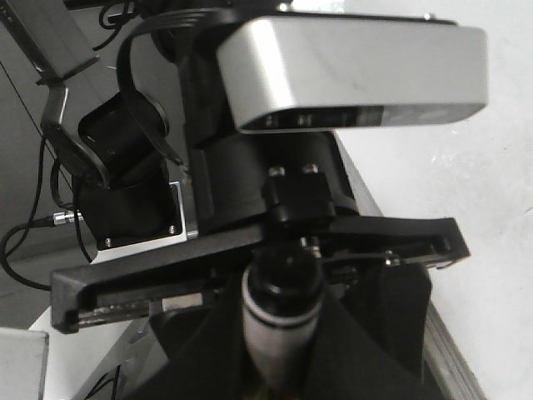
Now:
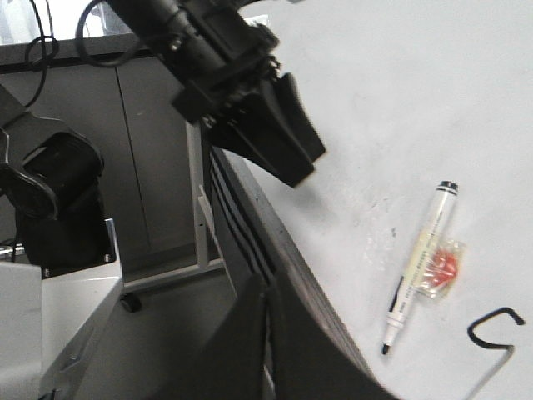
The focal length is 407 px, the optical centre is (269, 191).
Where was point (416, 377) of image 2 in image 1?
out of view
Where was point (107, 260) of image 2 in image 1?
[173, 232]
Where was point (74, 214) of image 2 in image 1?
[134, 183]
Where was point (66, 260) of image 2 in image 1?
[127, 229]
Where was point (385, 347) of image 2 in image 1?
out of view
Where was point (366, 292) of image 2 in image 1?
[510, 334]
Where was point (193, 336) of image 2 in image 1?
hidden
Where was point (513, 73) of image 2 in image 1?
out of view
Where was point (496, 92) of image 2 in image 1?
out of view
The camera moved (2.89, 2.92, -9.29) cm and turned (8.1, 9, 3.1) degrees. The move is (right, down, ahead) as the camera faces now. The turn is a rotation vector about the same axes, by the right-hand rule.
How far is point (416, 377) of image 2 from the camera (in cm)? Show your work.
In image 1: out of view, so can't triangulate
Depth by eye: about 29.7 cm
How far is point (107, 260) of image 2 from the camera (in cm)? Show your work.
In image 1: (173, 232)
Lens distortion: small
With the camera's turn undone = (173, 232) rotated by (-8.1, -9, -3.1) degrees = (103, 303)
Shift in y = 303 - 260 = 43 px
Pixels from centre = 303 - 191 = 112 px
Depth = (focal length * move down - pixels from centre * move ahead) / shift = (407 * 2.92 - 112 * (-9.29)) / 43 = (1188.44 - (-1040.48)) / 43 = 2228.92 / 43 = 51.8 cm
